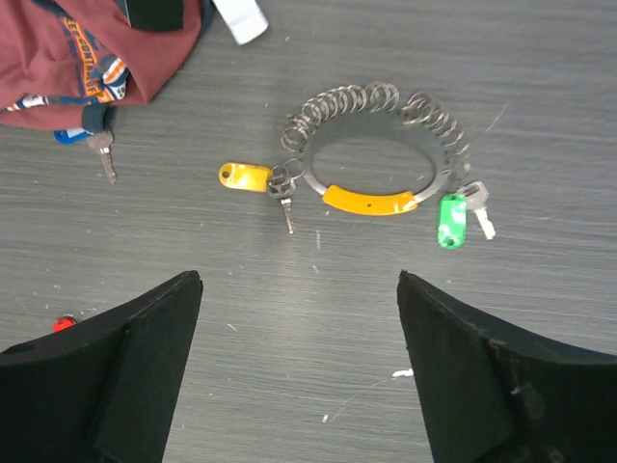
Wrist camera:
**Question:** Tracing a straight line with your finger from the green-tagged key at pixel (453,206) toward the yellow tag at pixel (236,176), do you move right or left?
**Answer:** Left

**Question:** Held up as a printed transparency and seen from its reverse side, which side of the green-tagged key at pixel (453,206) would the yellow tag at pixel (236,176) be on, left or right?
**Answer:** Right

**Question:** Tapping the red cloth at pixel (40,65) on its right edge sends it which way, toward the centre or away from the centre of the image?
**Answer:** Away from the centre

